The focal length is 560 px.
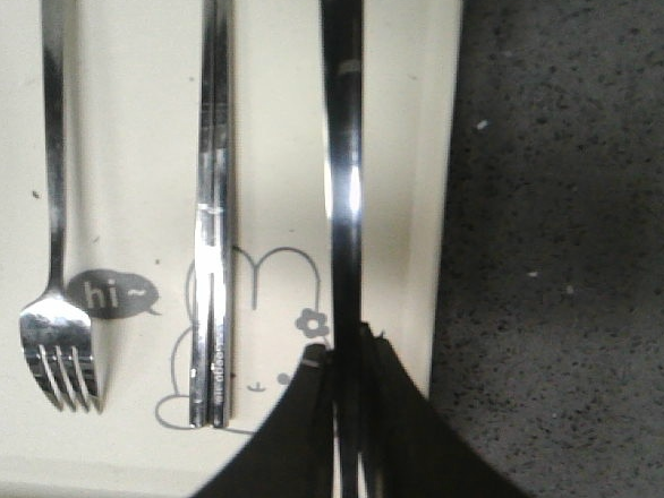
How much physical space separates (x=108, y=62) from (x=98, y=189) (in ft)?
0.141

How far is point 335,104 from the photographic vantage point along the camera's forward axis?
0.105 metres

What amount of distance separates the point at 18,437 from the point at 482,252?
7.24 inches

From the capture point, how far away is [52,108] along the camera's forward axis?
189mm

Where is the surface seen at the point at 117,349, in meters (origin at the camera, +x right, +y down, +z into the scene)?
(-0.078, 0.036, 0.206)

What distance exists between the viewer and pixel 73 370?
7.77 inches

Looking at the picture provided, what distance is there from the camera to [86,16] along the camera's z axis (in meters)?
0.185

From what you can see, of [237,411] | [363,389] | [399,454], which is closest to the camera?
[399,454]

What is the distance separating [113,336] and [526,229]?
152mm

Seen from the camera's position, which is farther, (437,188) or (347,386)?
(437,188)

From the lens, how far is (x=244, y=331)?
0.203m

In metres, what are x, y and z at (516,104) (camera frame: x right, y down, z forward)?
(0.062, -0.049, 0.187)

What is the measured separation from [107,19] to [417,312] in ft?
0.474

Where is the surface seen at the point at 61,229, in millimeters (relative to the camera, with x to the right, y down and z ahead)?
(-94, -7, 197)

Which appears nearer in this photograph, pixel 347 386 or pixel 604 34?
pixel 347 386

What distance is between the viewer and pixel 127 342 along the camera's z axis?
0.206m

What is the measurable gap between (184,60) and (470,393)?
0.505ft

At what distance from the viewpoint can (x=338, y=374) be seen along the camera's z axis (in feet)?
0.329

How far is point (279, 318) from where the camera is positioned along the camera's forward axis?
20.2 centimetres

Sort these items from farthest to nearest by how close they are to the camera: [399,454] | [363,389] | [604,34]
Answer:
[604,34]
[363,389]
[399,454]

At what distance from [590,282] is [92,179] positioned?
7.00 inches

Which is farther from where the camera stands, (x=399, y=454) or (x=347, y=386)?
(x=347, y=386)

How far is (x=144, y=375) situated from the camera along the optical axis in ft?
0.681
